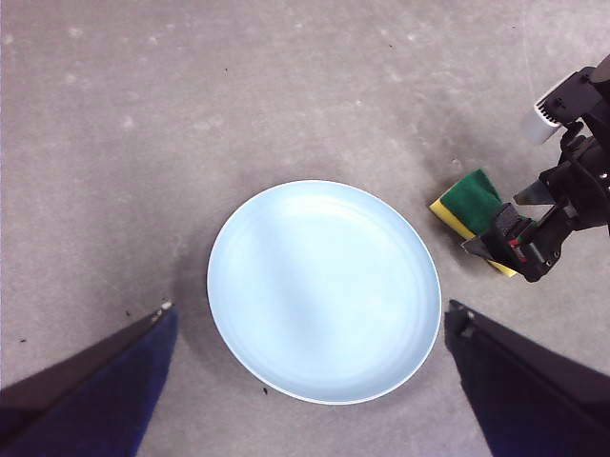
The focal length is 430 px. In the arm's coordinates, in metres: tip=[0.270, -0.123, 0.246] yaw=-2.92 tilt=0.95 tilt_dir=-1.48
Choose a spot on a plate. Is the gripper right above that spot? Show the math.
Plate: pixel (324, 290)
Going straight down, the gripper lands at: (256, 444)
Error right in the image ≈ 0.051 m
Error up in the image ≈ 0.122 m
Image right, in the arm's axes = (cos(yaw), sin(yaw)) = (cos(-2.92), sin(-2.92)) = (-0.976, -0.220)
Image up, in the arm's axes = (-sin(yaw), cos(yaw)) = (0.220, -0.976)
Move = error right × image right + error up × image up = 0.051 × (-0.976, -0.220) + 0.122 × (0.220, -0.976) = (-0.023, -0.130) m
New position = tip + move = (0.270, -0.123) + (-0.023, -0.130) = (0.247, -0.253) m
Length of the move = √((-0.023)² + (-0.130)²) = 0.132 m
Lined up (within 0.02 m)? 0.132 ≥ 0.02, so no
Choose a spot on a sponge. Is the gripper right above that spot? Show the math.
Sponge: pixel (468, 206)
Going straight down, the gripper lands at: (256, 444)
Error right in the image ≈ 0.196 m
Error up in the image ≈ 0.215 m
Image right, in the arm's axes = (cos(yaw), sin(yaw)) = (cos(-2.92), sin(-2.92)) = (-0.976, -0.220)
Image up, in the arm's axes = (-sin(yaw), cos(yaw)) = (0.220, -0.976)
Move = error right × image right + error up × image up = 0.196 × (-0.976, -0.220) + 0.215 × (0.220, -0.976) = (-0.144, -0.253) m
New position = tip + move = (0.270, -0.123) + (-0.144, -0.253) = (0.126, -0.376) m
Length of the move = √((-0.144)² + (-0.253)²) = 0.291 m
Lined up (within 0.02 m)? 0.291 ≥ 0.02, so no
